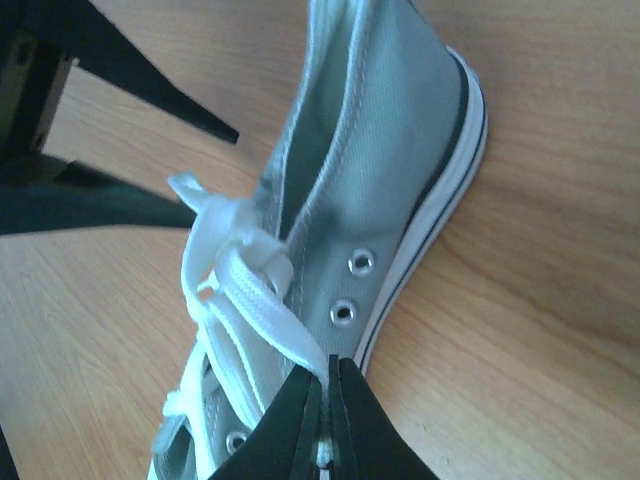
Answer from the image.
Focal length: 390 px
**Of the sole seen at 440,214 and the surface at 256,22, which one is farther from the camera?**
surface at 256,22

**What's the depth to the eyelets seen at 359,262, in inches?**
4.8

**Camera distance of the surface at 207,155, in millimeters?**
247

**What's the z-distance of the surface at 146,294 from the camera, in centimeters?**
26.2

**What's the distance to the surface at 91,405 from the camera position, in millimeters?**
279

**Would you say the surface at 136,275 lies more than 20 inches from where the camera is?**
no

